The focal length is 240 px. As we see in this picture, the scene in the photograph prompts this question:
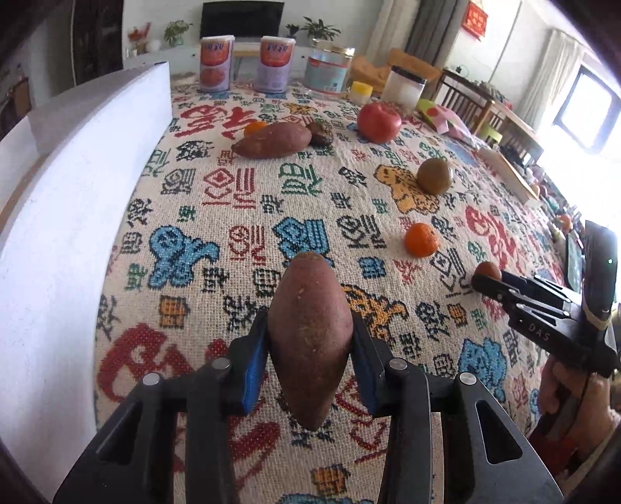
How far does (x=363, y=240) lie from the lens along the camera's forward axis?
205 millimetres

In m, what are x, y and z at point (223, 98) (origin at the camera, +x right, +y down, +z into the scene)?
(-0.150, -0.281, 0.339)

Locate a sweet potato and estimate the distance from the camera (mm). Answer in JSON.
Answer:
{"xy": [311, 337], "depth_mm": 91}

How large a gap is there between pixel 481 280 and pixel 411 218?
0.327 feet

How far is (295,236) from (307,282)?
93mm

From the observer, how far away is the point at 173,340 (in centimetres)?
12.7

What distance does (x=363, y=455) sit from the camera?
0.108 metres

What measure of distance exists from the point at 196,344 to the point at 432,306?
18.1 cm

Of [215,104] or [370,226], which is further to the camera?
[215,104]

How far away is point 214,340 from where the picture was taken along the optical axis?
0.134m

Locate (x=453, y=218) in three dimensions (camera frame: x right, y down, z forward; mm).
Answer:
(186, -49, 262)

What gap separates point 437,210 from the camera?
26.3cm

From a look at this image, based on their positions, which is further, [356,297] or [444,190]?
[444,190]

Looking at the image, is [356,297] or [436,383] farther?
[356,297]

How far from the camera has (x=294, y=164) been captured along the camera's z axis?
0.250 meters

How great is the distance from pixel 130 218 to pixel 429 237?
267mm

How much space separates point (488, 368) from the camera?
0.153 meters

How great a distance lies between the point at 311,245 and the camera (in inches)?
7.53

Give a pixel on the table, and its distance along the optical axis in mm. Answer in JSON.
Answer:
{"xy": [233, 217], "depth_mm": 191}
